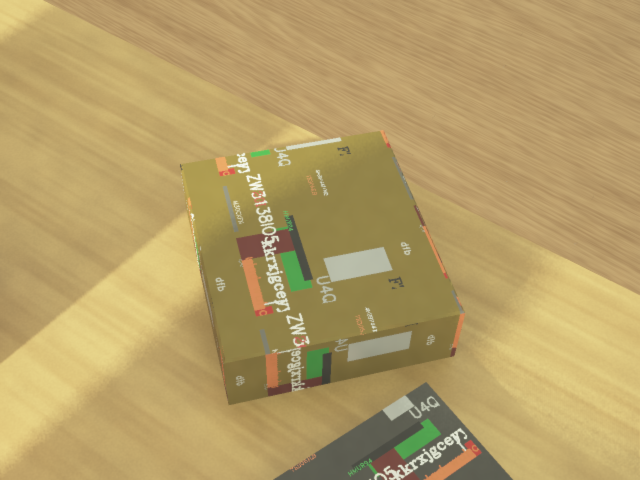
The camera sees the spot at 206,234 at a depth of 298 mm.
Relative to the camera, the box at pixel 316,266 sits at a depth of 289 mm.
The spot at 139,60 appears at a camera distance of 401 mm.
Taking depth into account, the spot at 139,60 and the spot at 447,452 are 237 mm apart.
